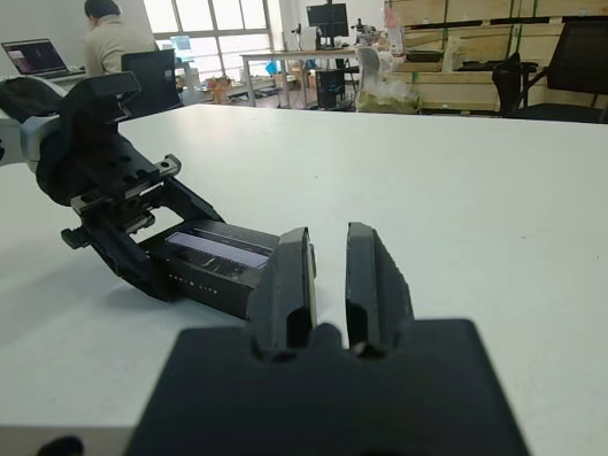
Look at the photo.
camera-to-point at column 539, row 331 distance - 0.18 metres.
distance from camera to the point at column 206, row 244 - 0.25 metres.
the point at column 145, row 312/the point at column 233, row 35 farther from lens - The point at column 233, row 35.
